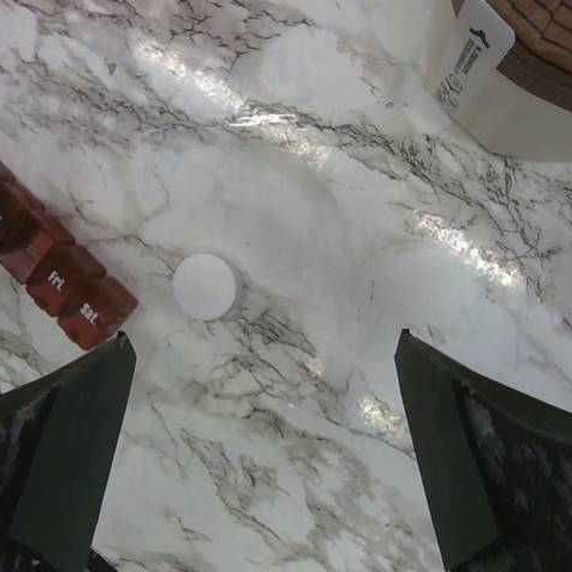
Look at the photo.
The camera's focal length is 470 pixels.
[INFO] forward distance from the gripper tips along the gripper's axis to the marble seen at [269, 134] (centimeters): 15.3
